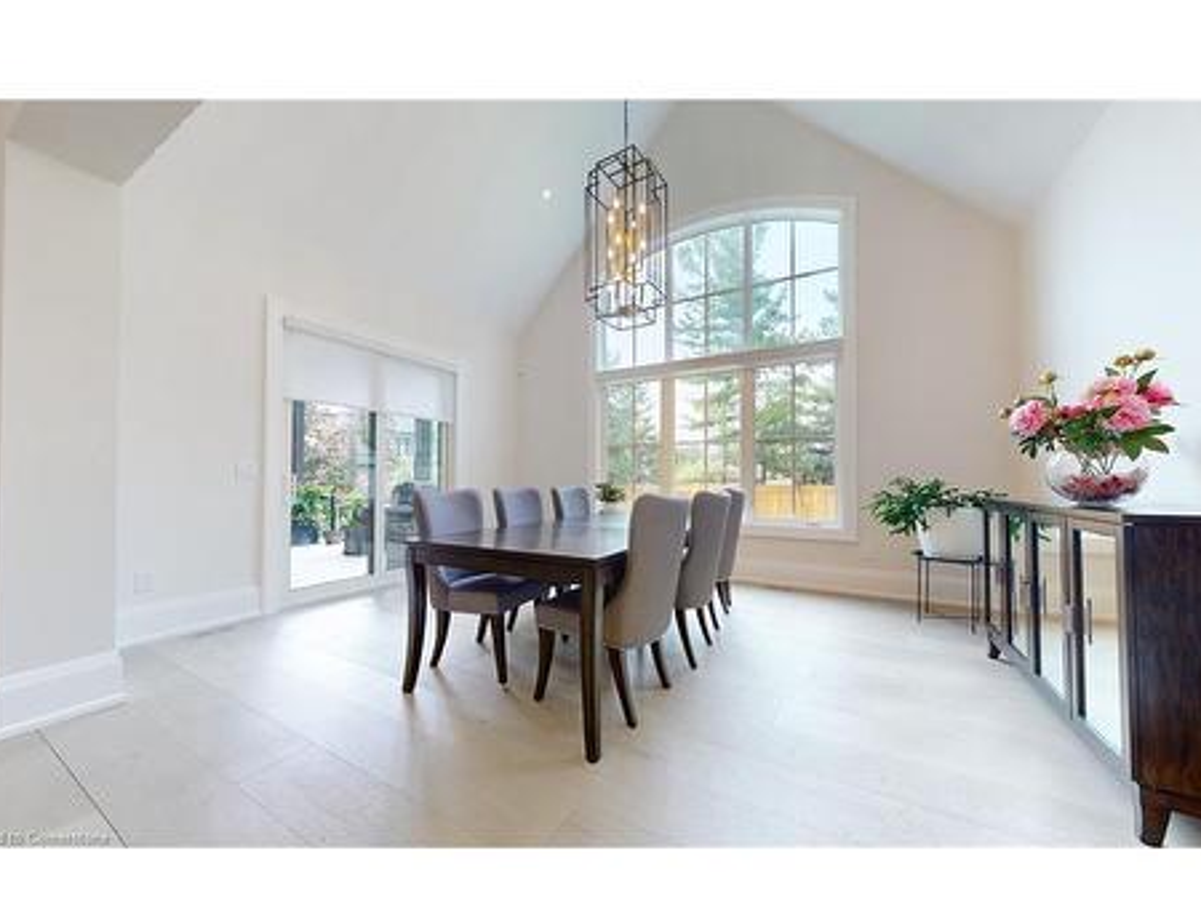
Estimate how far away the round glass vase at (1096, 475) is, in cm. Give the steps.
Endpoints: (1043, 469), (1148, 478)
Physical size: about 36.2 cm
Apparent size = sqrt((1148 - 1043)^2 + (478 - 469)^2) = 105 px
Focal length: about 500 px
Depth = focal length * physical size / apparent size = 500 * 36.2 / 105 = 172.4 cm
